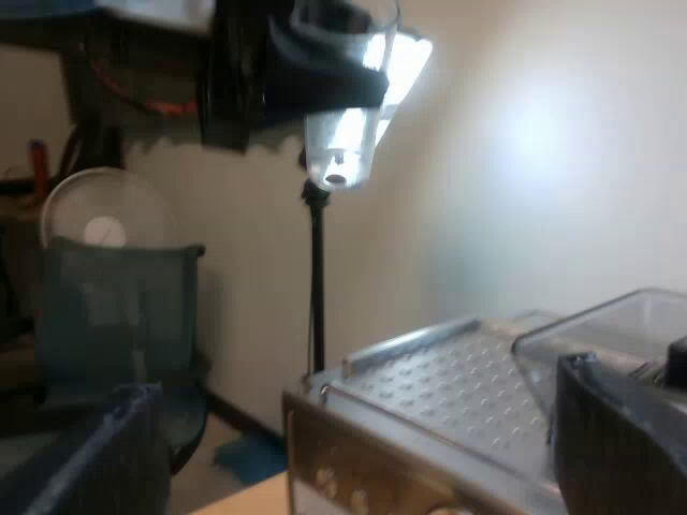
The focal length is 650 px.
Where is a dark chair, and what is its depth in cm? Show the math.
Position in the image: (107, 310)
Edge pixels: (37, 355), (196, 355)
Apparent span = 196 - 37 = 159 px
True span: about 39.2 cm
Depth = focal length * true span / apparent span = 650 * 39.2 / 159 = 160.3 cm
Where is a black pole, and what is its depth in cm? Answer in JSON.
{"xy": [315, 278], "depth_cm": 142.1}
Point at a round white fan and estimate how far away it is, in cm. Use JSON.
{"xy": [105, 209], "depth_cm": 223.3}
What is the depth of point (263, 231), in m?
2.082
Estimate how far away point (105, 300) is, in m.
1.684
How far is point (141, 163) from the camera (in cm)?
268.7
